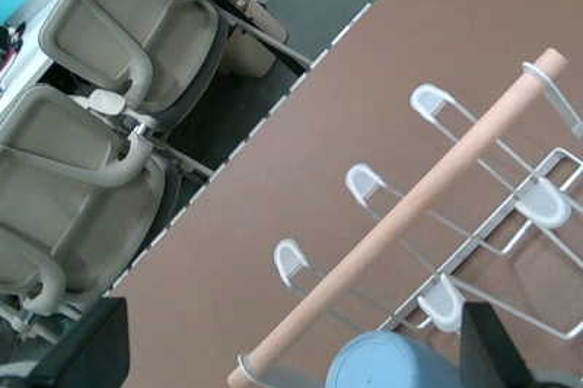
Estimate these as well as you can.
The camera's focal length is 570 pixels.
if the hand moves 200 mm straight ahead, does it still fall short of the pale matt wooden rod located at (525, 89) no
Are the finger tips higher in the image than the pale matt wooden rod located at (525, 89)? no
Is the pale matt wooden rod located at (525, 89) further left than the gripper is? no
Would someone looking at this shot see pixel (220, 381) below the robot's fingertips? yes
